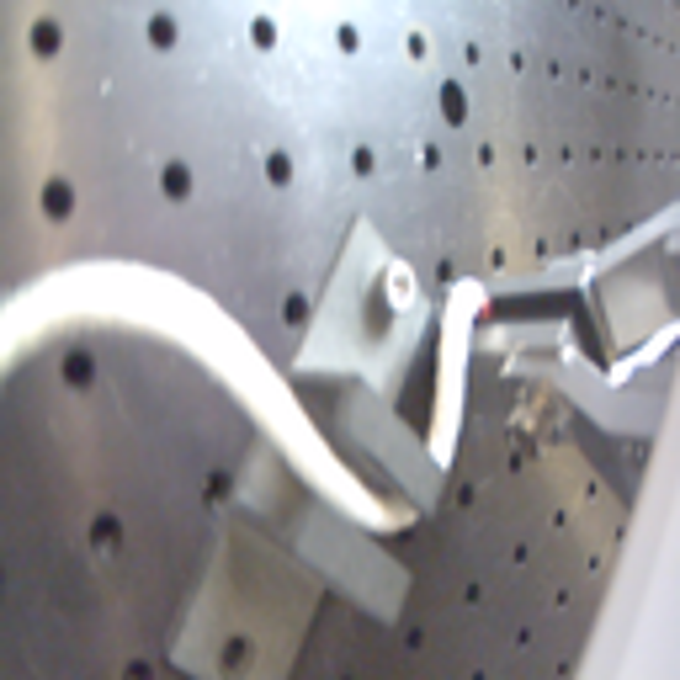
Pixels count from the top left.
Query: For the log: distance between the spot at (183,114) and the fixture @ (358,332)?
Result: 2 inches.
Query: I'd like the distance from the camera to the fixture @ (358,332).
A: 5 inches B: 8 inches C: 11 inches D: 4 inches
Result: A
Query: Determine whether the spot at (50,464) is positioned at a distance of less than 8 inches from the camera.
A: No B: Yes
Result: B
